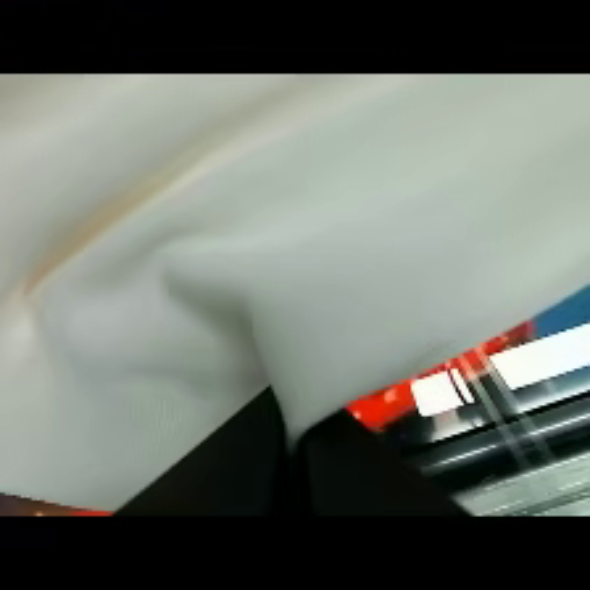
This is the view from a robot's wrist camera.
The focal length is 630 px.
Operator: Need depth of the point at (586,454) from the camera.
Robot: 22.8cm
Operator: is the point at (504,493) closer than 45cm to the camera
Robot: yes
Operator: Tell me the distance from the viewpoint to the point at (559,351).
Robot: 21.5cm
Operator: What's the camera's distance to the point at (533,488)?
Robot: 23.4cm
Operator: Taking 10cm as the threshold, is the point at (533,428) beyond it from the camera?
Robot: yes
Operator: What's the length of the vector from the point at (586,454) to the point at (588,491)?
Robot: 1.7cm
